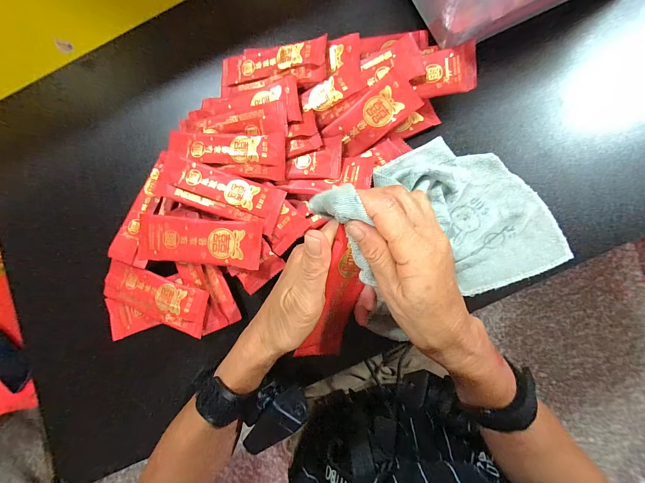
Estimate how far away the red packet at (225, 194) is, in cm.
29.6
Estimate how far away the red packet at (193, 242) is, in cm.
29.2
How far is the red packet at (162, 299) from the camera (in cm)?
30.5
